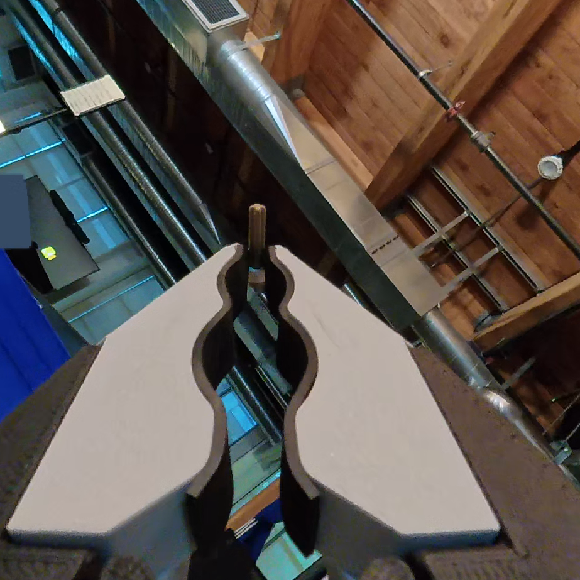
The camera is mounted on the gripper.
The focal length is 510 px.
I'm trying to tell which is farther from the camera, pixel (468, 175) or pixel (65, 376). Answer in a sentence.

I'd go with pixel (468, 175).

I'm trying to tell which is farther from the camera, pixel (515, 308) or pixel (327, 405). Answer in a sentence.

I'd go with pixel (515, 308).

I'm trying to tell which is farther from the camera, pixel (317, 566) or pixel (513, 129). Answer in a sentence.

I'd go with pixel (513, 129).

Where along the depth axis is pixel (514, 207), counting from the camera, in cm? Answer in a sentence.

It's roughly 319cm from the lens.

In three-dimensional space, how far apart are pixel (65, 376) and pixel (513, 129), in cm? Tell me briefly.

About 323cm, straight-line.

